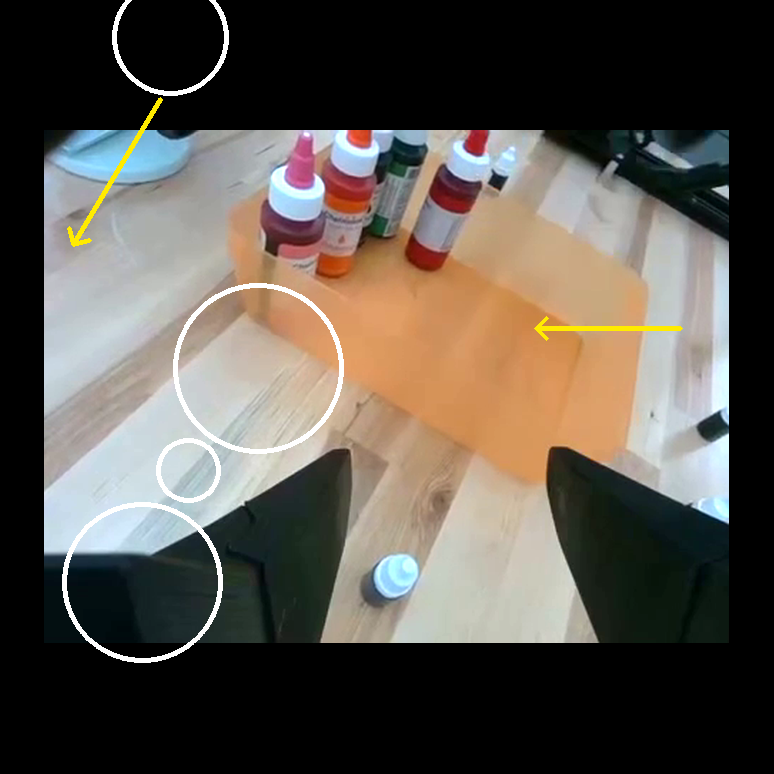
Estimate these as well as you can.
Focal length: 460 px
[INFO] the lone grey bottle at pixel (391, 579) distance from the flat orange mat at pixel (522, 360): 21.4 centimeters.
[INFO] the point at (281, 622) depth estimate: 6.7 centimeters.
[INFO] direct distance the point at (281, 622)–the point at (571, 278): 36.5 centimeters.
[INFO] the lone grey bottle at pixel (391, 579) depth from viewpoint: 20.2 centimeters.
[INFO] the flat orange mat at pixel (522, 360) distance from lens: 35.5 centimeters.
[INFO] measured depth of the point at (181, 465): 24.0 centimeters.
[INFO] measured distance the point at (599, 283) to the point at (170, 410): 32.0 centimeters.
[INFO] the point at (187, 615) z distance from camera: 4.5 centimeters.
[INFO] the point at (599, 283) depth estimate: 36.0 centimeters.
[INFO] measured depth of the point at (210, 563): 5.9 centimeters.
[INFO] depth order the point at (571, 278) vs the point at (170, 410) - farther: The point at (571, 278).
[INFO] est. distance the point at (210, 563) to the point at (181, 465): 20.0 centimeters.
